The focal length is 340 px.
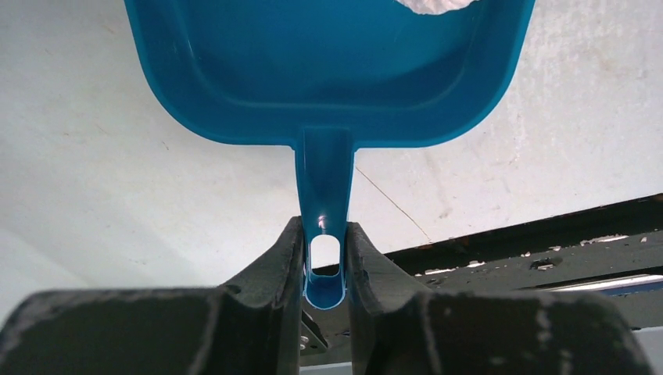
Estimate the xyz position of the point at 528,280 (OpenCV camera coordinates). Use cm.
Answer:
(13.4, 6.3, 22.9)

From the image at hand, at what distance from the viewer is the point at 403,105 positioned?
0.434 feet

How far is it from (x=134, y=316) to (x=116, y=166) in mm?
178

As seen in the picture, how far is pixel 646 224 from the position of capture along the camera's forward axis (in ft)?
0.632

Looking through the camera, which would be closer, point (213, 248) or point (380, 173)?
point (380, 173)

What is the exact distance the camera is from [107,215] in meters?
0.206

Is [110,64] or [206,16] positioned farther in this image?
[110,64]

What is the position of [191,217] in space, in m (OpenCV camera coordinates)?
(-0.086, 0.017, 0.204)

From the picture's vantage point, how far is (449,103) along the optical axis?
0.409 feet

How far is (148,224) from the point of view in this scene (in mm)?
210

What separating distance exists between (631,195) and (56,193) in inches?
12.67

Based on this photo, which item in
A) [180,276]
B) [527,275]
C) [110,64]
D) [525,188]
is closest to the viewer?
[110,64]

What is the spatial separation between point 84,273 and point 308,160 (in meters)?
0.229

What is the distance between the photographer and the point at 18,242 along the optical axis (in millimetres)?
228

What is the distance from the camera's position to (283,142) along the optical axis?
12.1 centimetres

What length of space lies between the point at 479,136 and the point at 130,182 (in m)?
0.185

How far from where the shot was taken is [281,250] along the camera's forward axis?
105 millimetres

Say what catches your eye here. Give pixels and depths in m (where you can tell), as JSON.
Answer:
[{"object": "white scrap", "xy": [438, 5]}, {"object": "blue dustpan", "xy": [328, 71], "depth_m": 0.129}]
